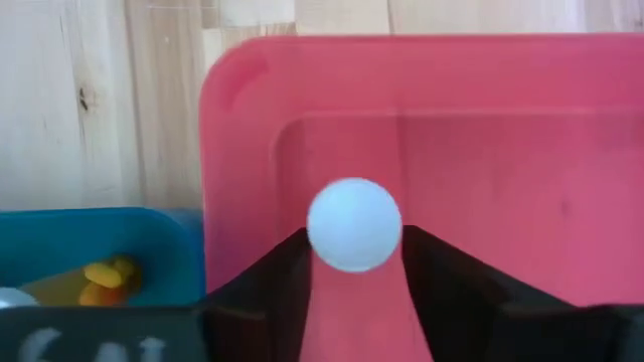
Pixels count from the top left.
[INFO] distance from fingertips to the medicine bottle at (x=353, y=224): 2.2cm.
